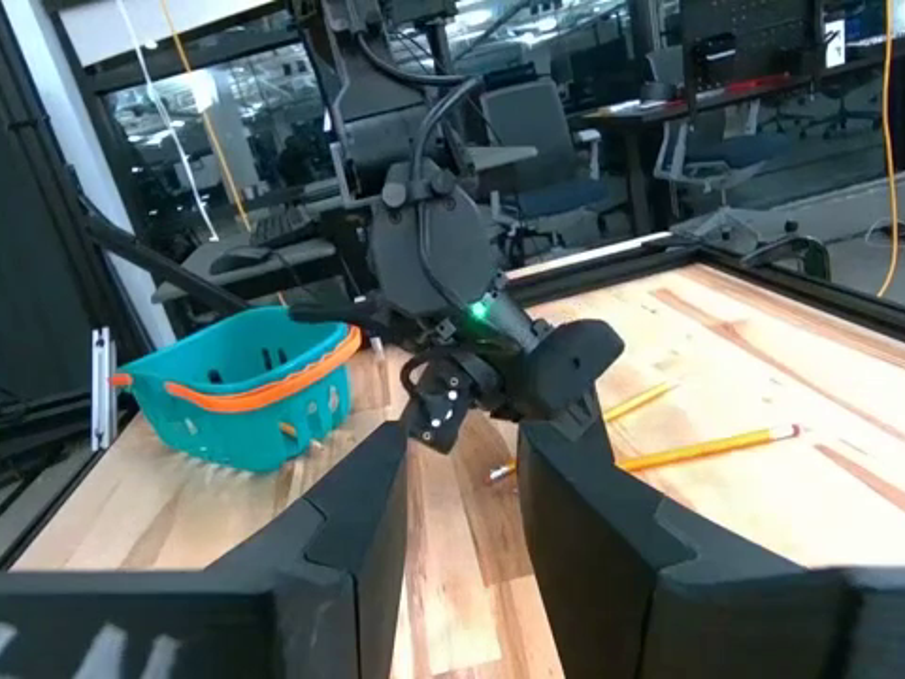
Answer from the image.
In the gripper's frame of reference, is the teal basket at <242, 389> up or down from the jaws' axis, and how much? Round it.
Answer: down: 14 cm
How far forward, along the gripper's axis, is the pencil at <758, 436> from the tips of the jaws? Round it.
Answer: 26 cm
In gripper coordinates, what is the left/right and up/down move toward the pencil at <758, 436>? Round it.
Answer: right: 22 cm, down: 14 cm
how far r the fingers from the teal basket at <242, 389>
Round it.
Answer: 38 cm
